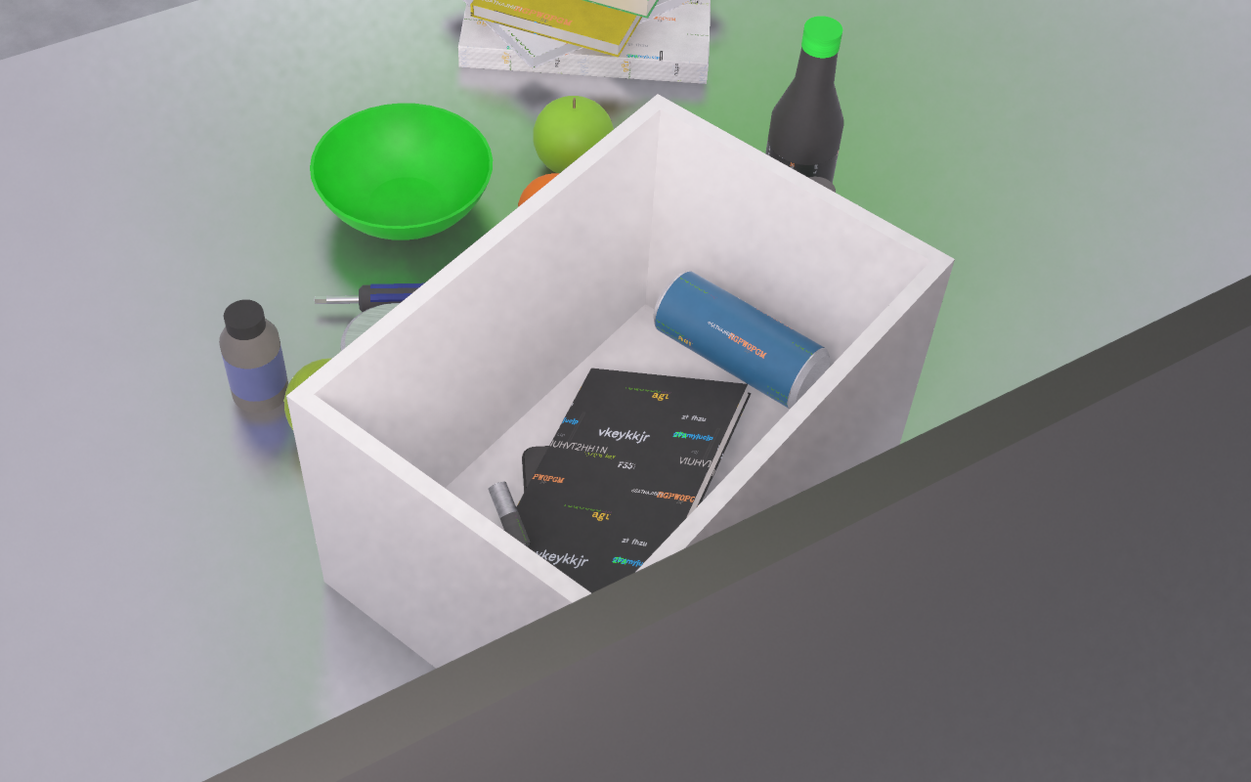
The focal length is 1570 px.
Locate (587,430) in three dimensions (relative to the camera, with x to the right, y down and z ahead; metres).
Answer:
(-0.029, 0.031, 1.214)

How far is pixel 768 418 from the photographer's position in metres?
1.264

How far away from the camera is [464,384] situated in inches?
45.08

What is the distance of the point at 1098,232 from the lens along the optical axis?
4.651ft

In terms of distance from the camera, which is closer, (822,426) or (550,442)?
(822,426)

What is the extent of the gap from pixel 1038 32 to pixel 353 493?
3.070ft

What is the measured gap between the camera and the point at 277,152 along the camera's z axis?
4.715 ft

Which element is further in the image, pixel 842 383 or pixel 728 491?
pixel 842 383

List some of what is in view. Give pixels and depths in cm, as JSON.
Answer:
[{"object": "bottle", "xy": [252, 358], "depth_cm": 120.0}, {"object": "battery", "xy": [508, 512], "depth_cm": 114.6}]

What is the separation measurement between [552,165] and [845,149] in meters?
0.281

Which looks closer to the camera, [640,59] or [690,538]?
[690,538]

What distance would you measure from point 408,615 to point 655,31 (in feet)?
2.281

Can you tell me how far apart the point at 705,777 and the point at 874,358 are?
453mm

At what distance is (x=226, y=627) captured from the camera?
3.703ft

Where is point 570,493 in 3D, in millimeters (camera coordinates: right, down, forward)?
(-41, 76, 1175)

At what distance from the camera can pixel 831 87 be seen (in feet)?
4.104

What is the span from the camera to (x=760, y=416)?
126.5 cm

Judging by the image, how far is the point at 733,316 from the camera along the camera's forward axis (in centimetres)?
118.2
